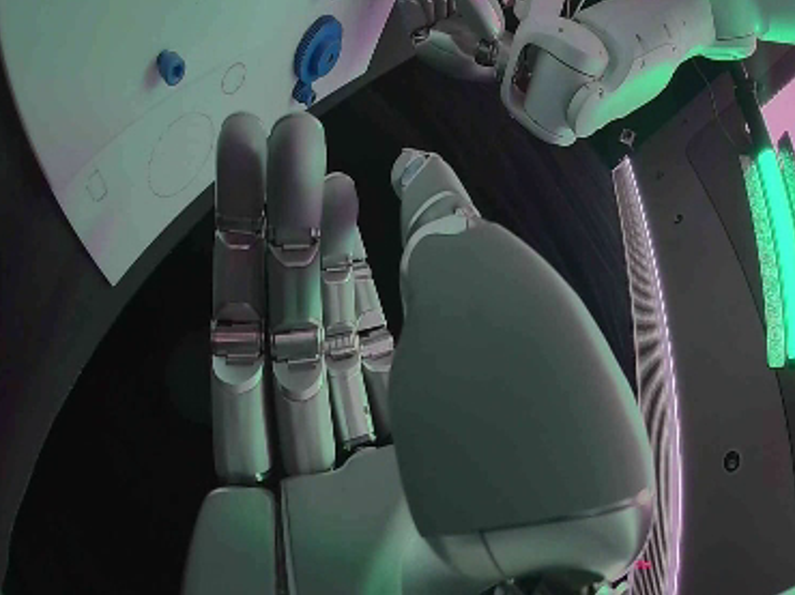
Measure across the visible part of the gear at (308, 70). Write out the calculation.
True size: about 7.9 cm
Opposite edges: (295, 98), (334, 19)
Size in the image = sqrt((334 - 295)^2 + (98 - 19)^2) = 88 px
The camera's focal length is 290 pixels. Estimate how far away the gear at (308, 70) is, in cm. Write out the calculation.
Distance from the camera = focal length * true size / size in the image = 290 * 7.9 / 88 = 26.0 cm
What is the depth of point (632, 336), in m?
1.90
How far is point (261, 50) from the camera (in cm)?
18.7
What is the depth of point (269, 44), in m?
0.19
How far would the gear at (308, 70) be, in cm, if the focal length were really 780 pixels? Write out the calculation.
Distance from the camera = focal length * true size / size in the image = 780 * 7.9 / 88 = 70.0 cm
